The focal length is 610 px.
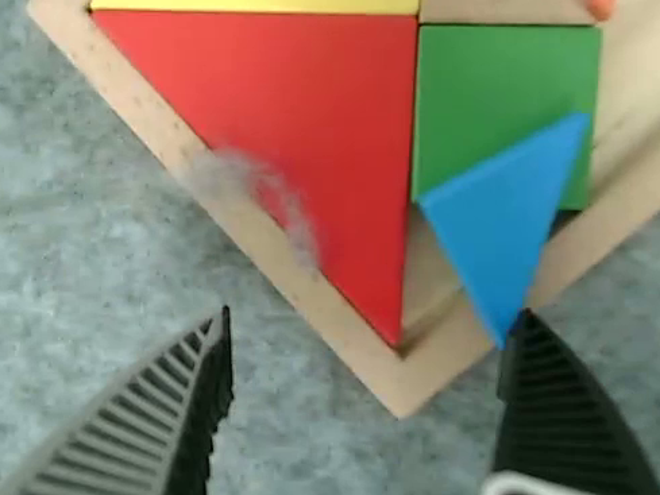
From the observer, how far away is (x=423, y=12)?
122 mm

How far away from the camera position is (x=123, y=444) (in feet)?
0.286

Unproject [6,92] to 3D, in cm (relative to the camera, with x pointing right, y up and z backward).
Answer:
(-7.5, 3.6, -13.7)

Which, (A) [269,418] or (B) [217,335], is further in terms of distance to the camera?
(A) [269,418]

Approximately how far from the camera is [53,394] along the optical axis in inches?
5.85

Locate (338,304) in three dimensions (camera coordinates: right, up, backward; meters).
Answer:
(0.002, -0.012, -0.132)

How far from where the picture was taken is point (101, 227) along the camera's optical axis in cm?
14.1

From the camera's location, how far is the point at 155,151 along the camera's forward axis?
12.9 centimetres

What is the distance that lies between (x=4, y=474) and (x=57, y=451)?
0.087 m

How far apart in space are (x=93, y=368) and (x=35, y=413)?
19mm

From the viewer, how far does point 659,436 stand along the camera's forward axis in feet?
0.468

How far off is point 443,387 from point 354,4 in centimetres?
8.7

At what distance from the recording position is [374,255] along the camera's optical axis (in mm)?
130

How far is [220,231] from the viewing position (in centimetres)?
14.0

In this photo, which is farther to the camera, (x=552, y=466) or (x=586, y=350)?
(x=586, y=350)

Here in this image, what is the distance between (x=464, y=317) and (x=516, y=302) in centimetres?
1.4

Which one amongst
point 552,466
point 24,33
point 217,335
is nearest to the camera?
point 552,466

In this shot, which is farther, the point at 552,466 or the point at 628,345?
the point at 628,345

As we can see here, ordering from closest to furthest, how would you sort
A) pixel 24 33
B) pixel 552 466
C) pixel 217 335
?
pixel 552 466
pixel 217 335
pixel 24 33

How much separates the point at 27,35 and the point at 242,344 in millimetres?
87

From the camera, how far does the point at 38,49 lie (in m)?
0.135

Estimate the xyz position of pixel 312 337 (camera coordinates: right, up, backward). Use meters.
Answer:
(-0.004, -0.021, -0.143)

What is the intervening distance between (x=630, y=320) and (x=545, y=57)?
2.40 inches
